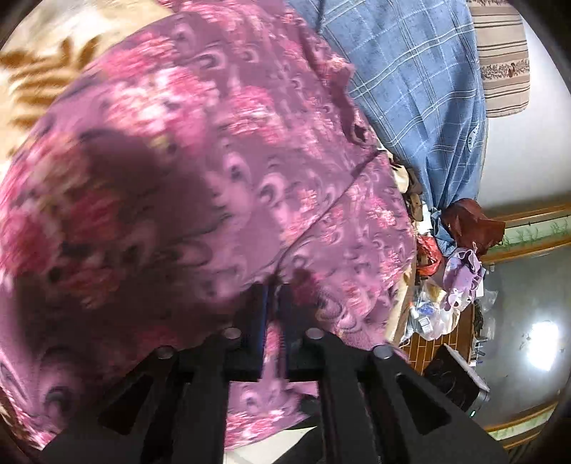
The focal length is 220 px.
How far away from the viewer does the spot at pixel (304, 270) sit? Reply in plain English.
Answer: Somewhere near 6 inches.
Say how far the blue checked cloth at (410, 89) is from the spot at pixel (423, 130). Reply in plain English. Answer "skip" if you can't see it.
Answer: 5 inches or so.
